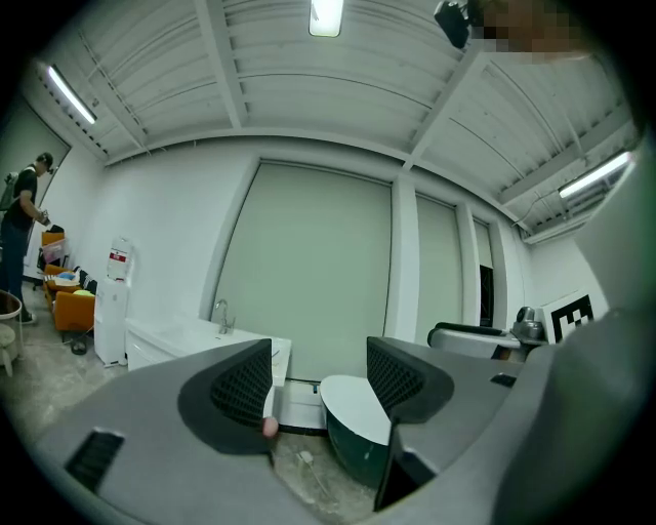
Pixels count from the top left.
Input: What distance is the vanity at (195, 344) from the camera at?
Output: 0.80 m.
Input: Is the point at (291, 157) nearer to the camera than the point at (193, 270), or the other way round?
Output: The point at (193, 270).
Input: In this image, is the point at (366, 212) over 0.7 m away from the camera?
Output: Yes.
